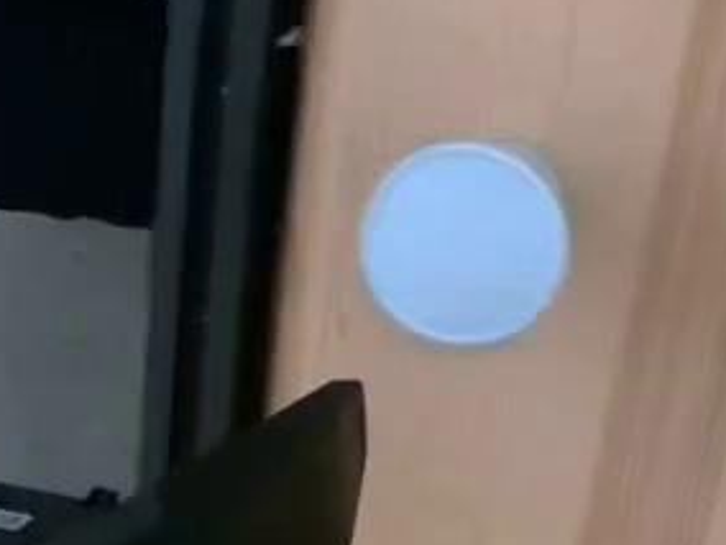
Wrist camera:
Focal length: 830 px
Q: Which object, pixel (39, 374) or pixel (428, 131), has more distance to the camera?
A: pixel (39, 374)
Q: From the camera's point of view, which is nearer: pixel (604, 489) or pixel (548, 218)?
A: pixel (548, 218)
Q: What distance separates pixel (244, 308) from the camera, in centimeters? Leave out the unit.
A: 18.0
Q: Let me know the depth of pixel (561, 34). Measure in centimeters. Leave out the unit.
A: 15.5
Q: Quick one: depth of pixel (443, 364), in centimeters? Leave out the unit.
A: 17.2
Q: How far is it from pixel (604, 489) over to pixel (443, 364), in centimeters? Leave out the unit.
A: 4.3
